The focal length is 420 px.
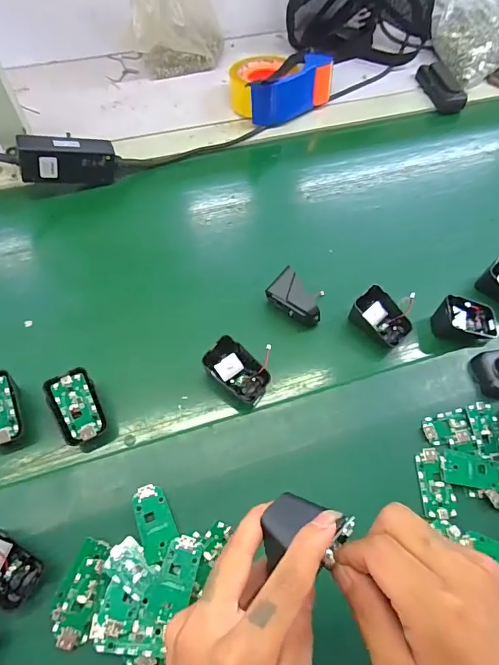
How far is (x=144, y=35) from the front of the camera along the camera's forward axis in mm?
641

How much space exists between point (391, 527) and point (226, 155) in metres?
0.58

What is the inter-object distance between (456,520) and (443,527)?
14 mm

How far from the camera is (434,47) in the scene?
2.463ft

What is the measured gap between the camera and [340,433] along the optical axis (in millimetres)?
434

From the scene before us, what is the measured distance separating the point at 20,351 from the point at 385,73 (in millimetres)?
868

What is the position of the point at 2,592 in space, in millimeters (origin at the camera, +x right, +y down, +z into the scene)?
(-201, 213, 341)

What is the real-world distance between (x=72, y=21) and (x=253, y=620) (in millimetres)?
860

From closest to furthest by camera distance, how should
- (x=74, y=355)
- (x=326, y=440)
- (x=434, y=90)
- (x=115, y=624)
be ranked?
(x=115, y=624), (x=326, y=440), (x=434, y=90), (x=74, y=355)

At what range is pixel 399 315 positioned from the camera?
0.47 meters

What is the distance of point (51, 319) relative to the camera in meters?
0.87

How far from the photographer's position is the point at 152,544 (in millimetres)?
366

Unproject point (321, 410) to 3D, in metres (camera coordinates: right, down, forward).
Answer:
(0.075, 0.082, 0.439)

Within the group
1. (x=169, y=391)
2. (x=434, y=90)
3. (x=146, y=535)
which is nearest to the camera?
(x=146, y=535)

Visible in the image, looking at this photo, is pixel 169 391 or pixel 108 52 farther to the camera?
pixel 169 391

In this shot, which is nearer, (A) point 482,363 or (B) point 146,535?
(B) point 146,535

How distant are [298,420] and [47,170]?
44.2 centimetres

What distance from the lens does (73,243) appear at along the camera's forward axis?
27.15 inches

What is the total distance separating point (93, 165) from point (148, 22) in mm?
258

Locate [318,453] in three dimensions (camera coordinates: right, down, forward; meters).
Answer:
(0.070, 0.122, 0.422)

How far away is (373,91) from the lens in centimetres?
72.0

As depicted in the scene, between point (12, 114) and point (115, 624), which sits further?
point (12, 114)

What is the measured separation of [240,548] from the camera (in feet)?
0.76
